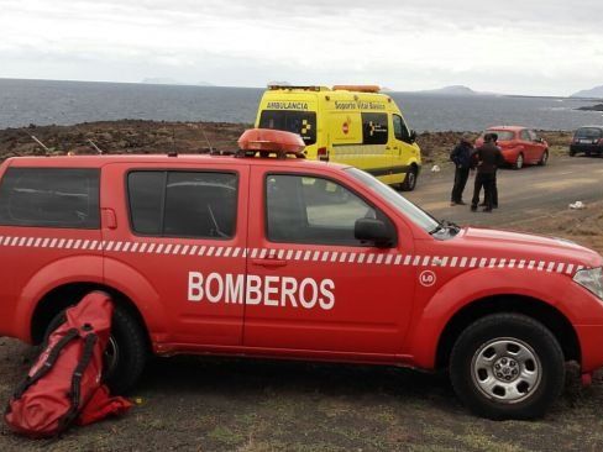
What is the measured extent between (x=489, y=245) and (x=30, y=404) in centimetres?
308

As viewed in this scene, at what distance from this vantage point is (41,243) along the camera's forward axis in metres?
5.64

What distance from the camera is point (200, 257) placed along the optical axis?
5497 mm

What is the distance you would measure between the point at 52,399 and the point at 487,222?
11777mm

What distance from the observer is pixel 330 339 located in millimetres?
5446

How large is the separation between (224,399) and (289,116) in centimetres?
1174

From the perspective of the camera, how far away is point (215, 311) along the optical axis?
5.52 meters

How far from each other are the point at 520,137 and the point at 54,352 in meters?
25.0

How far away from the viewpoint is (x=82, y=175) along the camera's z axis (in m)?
5.74

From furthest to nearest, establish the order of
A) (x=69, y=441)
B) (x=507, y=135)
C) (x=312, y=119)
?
(x=507, y=135)
(x=312, y=119)
(x=69, y=441)

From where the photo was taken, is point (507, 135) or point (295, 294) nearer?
point (295, 294)

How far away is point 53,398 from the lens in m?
4.92

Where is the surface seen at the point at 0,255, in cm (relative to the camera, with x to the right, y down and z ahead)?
(-211, 20, 568)

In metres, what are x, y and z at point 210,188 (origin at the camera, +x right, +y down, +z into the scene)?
(-0.63, -0.26, 5.65)

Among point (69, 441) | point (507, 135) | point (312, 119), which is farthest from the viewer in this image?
point (507, 135)

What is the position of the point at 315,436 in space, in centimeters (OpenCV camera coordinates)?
(9, 129, 504)

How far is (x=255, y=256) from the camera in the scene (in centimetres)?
545

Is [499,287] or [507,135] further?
[507,135]

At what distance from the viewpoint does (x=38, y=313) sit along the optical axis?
5764 millimetres

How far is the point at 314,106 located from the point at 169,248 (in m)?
11.7

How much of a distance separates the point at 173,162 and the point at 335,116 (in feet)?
38.7

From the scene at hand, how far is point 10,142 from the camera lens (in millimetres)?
41456
